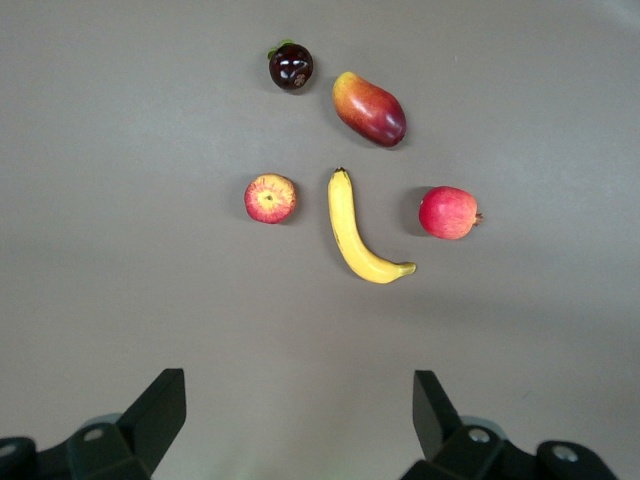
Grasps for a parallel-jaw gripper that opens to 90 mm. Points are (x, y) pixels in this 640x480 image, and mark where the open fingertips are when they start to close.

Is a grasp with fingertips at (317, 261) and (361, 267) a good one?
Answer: No

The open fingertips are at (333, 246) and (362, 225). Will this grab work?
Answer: Yes

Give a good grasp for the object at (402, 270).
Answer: [[333, 251], [364, 228]]

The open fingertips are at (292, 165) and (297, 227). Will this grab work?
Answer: No

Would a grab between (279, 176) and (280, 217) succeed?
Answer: No

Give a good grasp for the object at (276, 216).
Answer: [[263, 167], [282, 227]]

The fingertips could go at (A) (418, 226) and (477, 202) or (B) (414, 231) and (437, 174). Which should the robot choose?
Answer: A

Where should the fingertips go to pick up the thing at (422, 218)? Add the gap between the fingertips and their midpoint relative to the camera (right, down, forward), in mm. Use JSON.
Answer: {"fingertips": [[436, 243], [458, 182]], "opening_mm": 90, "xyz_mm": [175, -44, 547]}

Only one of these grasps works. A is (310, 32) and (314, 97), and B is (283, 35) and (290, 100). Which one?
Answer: B

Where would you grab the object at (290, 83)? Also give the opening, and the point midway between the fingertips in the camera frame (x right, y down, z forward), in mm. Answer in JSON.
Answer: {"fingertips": [[265, 79], [318, 55]], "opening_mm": 82, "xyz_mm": [-45, -249, 545]}

